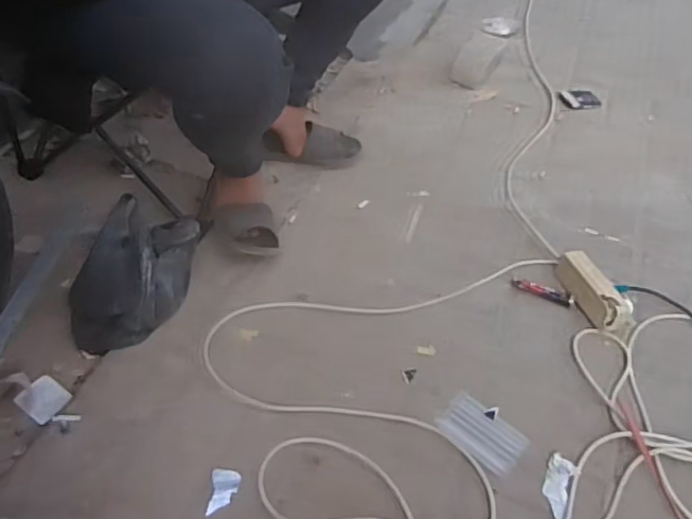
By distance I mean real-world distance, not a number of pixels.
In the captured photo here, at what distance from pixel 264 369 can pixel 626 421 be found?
22.49 inches

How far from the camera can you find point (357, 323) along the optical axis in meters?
1.110

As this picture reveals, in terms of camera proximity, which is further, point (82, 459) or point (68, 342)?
point (68, 342)

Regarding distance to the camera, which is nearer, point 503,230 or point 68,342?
point 68,342

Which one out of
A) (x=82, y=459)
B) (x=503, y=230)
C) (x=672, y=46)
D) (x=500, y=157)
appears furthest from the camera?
(x=672, y=46)

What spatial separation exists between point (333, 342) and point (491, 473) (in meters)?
0.320

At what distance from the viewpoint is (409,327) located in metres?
1.115

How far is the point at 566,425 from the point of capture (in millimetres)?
993

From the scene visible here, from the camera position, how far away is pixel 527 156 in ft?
4.980

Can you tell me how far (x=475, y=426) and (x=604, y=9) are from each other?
188.0 cm

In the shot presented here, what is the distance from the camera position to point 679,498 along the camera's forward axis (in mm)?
936

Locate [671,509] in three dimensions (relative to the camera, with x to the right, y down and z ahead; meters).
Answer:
(0.466, 0.359, 0.924)

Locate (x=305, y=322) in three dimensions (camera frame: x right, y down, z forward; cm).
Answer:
(-7.0, 11.0, 109.7)

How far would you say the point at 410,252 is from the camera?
4.104ft

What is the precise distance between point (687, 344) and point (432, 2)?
1.428 m

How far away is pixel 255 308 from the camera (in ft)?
3.637

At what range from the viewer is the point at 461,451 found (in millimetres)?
949

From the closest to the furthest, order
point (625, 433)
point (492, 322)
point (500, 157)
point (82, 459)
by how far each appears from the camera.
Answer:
point (82, 459) → point (625, 433) → point (492, 322) → point (500, 157)

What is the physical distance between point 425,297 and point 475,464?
1.093 ft

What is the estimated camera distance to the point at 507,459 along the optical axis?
946 mm

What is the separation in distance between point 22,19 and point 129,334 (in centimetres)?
52.8

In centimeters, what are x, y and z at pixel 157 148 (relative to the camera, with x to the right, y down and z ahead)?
(-41.3, -24.2, 136.5)
